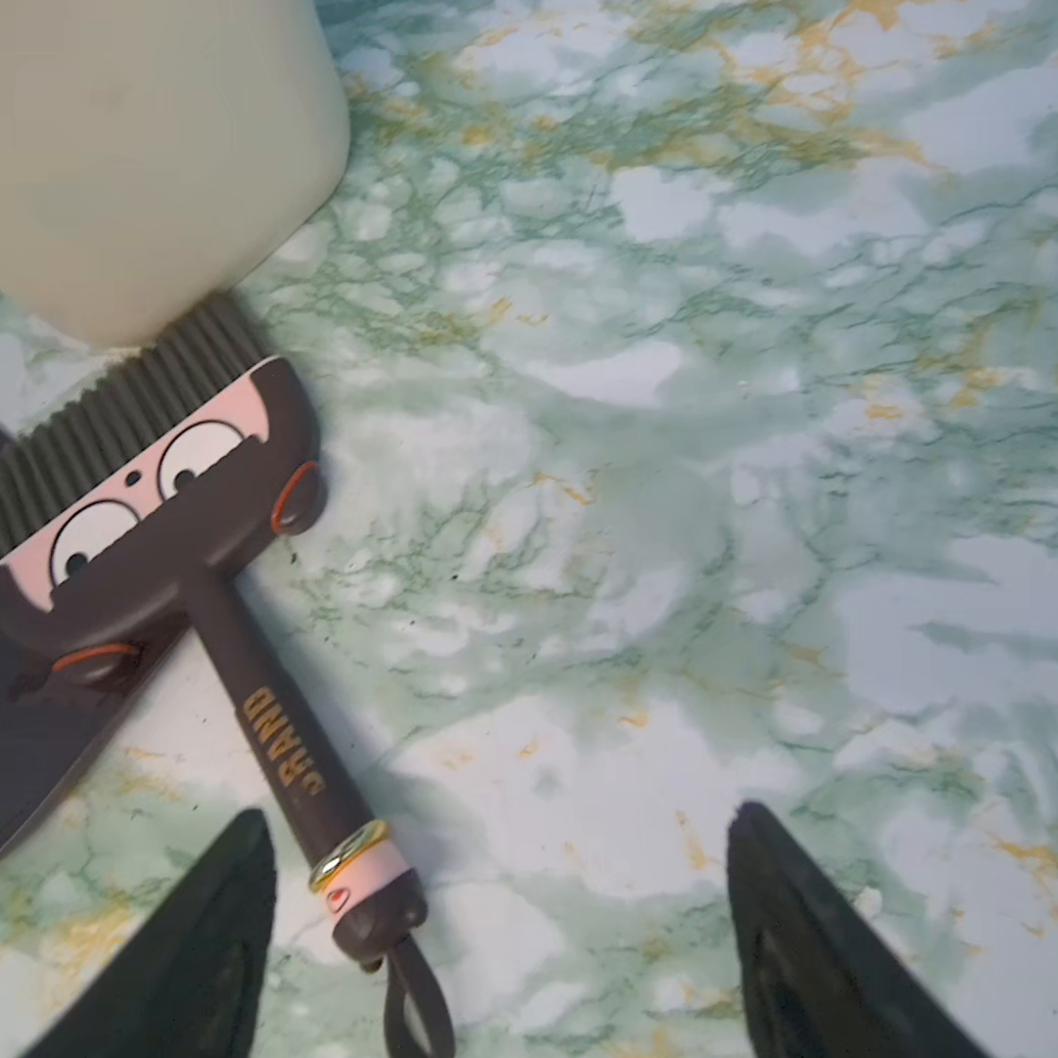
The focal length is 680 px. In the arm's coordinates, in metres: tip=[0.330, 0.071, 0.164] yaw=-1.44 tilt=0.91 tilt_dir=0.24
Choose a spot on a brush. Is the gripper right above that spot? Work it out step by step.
Brush: pixel (124, 513)
Going straight down, the gripper lands at: (552, 810)
Gap right in the image ≈ -0.175 m
Gap up in the image ≈ 0.105 m
Image right, in the arm's axes = (cos(yaw), sin(yaw)) = (cos(-1.44), sin(-1.44)) = (0.130, -0.991)
Image up, in the arm's axes = (-sin(yaw), cos(yaw)) = (0.991, 0.130)
Move = gap right × image right + gap up × image up = -0.175 × (0.130, -0.991) + 0.105 × (0.991, 0.130) = (0.081, 0.187) m
Target = tip + move = (0.330, 0.071) + (0.081, 0.187) = (0.411, 0.258) m
Length of the move = √(0.081² + 0.187²) = 0.204 m
Lined up (within 0.02 m)? 0.204 ≥ 0.02, so no
